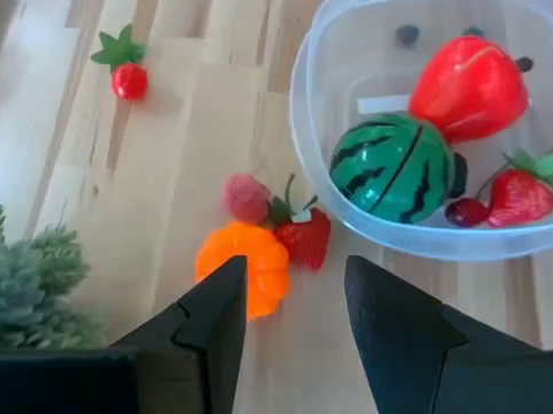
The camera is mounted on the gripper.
In this image, is the green melon ball seen at (393, 162) narrower than 8 cm? Yes or no?
=> Yes.
What's the camera's distance to the small red strawberry toy seen at (303, 228), in centimeters? Tell me briefly.
=> Looks like 20.3 cm.
What's the depth to the orange pumpkin seen at (241, 239), in centimeters? Tell me briefly.
=> Approximately 19.6 cm.
the depth at the glossy red pepper seen at (469, 97), in centimeters? Tell me briefly.
=> I'd estimate 19.8 cm.
